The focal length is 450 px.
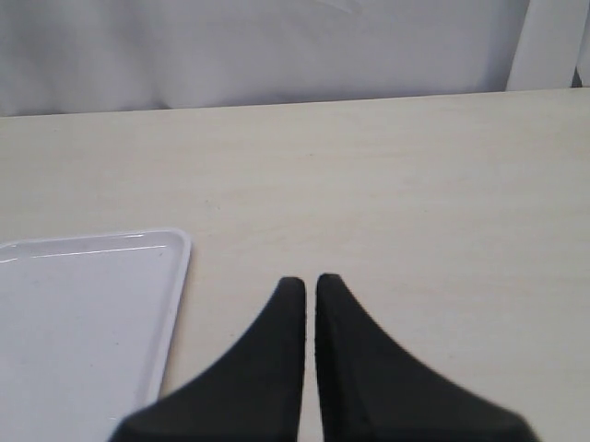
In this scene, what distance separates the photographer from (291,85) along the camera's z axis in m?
0.70

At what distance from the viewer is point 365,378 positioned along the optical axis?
0.07m

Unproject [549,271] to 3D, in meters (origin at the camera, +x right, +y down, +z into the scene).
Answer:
(0.207, 0.056, 0.371)

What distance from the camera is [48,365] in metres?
0.33

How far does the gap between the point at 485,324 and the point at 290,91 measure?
1.570 ft

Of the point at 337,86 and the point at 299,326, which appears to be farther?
the point at 337,86

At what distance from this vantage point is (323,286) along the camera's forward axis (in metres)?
0.11

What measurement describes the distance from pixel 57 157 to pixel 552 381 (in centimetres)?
59.2

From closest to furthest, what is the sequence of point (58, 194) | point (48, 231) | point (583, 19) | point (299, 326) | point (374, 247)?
1. point (299, 326)
2. point (374, 247)
3. point (48, 231)
4. point (58, 194)
5. point (583, 19)

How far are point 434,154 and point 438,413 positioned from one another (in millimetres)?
507

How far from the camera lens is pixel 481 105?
635 mm

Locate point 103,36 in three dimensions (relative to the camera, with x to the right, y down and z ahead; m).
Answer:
(-0.271, -0.237, 0.653)

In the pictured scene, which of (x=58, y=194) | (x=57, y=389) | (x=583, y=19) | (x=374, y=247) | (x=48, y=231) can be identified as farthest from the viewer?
(x=583, y=19)

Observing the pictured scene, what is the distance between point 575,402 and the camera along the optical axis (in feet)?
0.93

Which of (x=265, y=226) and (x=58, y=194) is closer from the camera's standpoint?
(x=265, y=226)

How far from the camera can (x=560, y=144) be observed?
0.54 m

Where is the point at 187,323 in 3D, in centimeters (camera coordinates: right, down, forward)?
(-8.2, 9.4, 35.3)

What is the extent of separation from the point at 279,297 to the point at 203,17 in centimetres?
61.7

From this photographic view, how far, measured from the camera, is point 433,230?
421mm

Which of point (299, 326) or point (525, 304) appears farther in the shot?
point (525, 304)

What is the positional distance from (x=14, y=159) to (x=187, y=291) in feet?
1.25

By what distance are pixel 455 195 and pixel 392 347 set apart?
41.3 cm

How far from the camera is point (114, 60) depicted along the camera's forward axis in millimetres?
675
